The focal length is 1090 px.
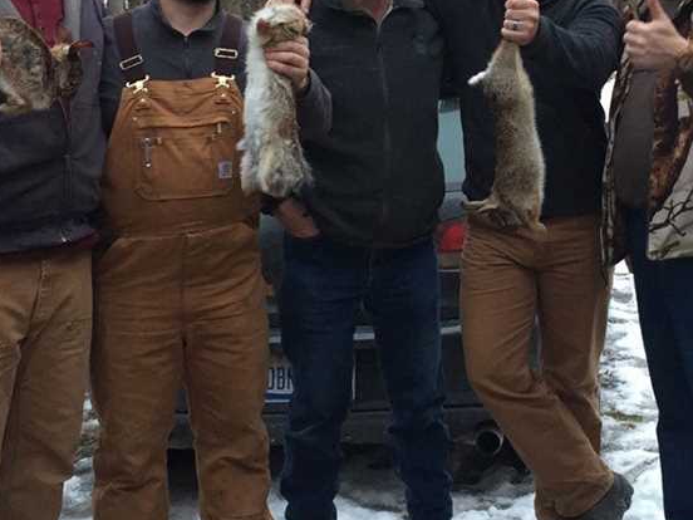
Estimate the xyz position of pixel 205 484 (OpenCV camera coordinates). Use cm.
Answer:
(-45, 71, 368)

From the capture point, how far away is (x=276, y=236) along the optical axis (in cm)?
410

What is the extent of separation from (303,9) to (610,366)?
10.8 feet

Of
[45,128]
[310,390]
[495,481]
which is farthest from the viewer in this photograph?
[495,481]

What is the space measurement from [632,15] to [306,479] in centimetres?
188

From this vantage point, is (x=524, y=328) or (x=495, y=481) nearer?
(x=524, y=328)

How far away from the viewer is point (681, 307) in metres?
3.27

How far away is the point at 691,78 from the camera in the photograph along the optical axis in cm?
290

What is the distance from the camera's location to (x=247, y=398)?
360cm

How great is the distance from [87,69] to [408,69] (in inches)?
39.3

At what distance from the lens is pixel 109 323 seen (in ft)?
11.4

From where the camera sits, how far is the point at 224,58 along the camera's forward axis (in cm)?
340

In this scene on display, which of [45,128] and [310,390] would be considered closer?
[45,128]

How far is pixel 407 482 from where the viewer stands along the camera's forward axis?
391 centimetres

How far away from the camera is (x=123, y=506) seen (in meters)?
3.60

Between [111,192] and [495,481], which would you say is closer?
[111,192]

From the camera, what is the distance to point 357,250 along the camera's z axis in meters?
3.62

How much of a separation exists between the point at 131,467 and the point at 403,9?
1685mm

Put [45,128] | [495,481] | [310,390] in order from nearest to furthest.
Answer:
[45,128] → [310,390] → [495,481]

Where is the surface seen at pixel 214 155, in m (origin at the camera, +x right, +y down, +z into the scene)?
(-0.40, -0.32, 3.35)

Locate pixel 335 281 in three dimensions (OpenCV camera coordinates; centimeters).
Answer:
(-3, 7, 362)

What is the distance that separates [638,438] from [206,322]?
230cm

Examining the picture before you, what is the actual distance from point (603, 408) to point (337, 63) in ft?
8.33
